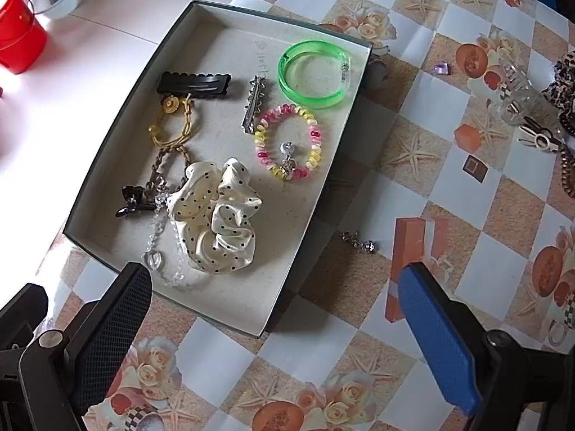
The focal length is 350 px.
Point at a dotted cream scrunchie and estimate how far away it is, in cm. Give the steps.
Position in the image: (212, 211)
Endpoints: (205, 161), (229, 271)
Size in pixels = √((229 - 205)² + (271 - 161)²) = 113 px
Actual size ≈ 9.3 cm
Distance = focal length · actual size / size in pixels = 350 · 9.3 / 113 = 28.8 cm
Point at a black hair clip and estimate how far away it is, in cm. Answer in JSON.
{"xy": [174, 84], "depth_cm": 34.2}
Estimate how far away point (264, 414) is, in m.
0.25
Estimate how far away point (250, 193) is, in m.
0.27
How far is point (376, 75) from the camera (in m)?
0.34
